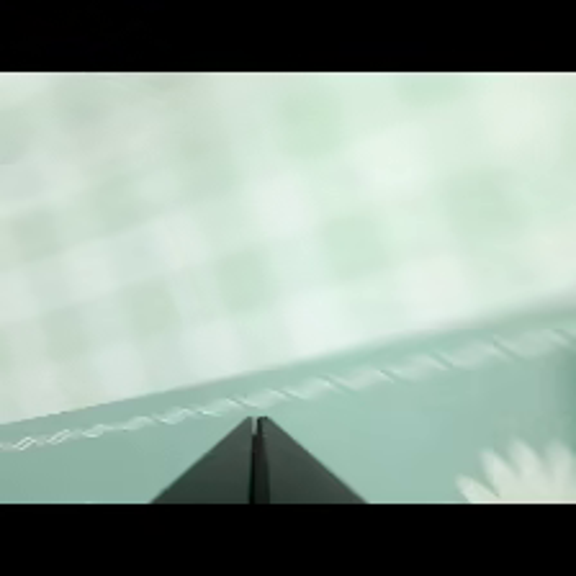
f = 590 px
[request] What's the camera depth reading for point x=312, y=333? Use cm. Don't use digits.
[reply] forty-one centimetres
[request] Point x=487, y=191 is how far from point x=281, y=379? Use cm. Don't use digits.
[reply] eighteen centimetres
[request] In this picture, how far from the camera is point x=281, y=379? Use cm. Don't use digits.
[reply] forty-two centimetres
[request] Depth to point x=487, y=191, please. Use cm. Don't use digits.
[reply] thirty-seven centimetres
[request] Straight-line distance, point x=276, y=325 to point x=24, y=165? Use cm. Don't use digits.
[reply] twenty-four centimetres
